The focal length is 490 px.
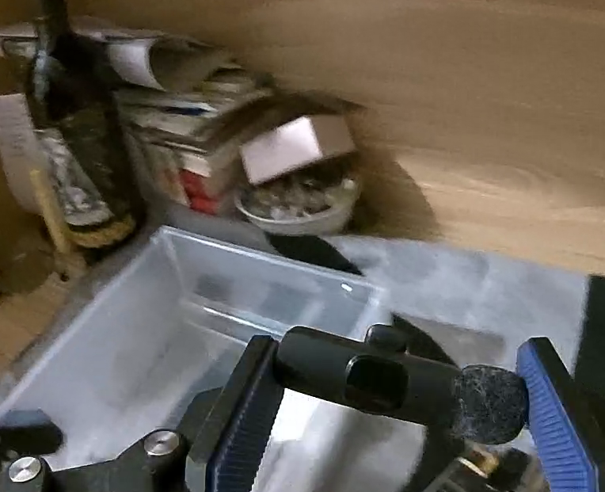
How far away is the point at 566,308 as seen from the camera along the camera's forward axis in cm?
31.0

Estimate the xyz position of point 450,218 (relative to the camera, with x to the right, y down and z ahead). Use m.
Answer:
(0.131, -0.025, 0.424)

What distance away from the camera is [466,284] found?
349mm

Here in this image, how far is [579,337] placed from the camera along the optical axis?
28.8cm

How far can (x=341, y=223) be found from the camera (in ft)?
1.331

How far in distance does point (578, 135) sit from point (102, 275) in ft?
1.304

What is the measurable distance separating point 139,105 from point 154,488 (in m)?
0.374

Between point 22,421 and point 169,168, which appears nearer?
point 22,421

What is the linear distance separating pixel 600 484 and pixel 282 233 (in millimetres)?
340

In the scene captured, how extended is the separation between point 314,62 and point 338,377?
13.74 inches

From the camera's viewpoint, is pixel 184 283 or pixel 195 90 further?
pixel 195 90

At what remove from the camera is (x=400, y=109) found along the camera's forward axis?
0.391 meters

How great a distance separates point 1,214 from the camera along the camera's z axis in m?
0.472

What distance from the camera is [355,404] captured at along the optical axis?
114mm

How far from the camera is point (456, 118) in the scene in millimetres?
369

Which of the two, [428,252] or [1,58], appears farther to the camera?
[1,58]

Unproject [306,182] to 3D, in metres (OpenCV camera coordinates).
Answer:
(0.002, -0.052, 0.401)

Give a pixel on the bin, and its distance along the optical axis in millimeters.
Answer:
(150, 330), 322 millimeters
